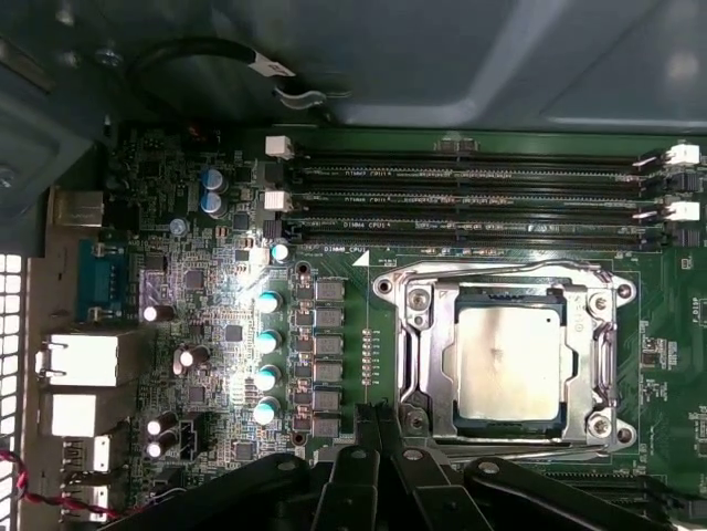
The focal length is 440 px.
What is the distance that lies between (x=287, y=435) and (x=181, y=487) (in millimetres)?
46

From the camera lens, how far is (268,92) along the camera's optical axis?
0.494 ft

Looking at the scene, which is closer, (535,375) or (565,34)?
(565,34)

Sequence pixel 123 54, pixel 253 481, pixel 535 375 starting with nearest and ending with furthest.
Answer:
1. pixel 253 481
2. pixel 123 54
3. pixel 535 375

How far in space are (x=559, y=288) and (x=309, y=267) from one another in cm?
9.6

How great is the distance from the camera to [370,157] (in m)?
0.17

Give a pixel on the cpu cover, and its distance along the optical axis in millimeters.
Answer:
[439,356], 164 millimeters

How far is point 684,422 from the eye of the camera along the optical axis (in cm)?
16.9

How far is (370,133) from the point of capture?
0.17m

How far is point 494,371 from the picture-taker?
163 millimetres

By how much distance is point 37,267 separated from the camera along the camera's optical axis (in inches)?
5.58

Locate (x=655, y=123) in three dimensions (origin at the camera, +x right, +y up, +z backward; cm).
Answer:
(11.8, 5.8, -16.7)

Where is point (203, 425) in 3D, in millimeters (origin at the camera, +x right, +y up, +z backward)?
(-58, -59, -170)

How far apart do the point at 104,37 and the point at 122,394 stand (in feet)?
0.39

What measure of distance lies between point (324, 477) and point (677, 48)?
0.15 meters

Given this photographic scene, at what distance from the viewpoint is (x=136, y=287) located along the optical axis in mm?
173

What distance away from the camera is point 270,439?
17.1 cm

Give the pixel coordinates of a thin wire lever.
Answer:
(503, 267)

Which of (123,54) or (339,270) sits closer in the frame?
(123,54)
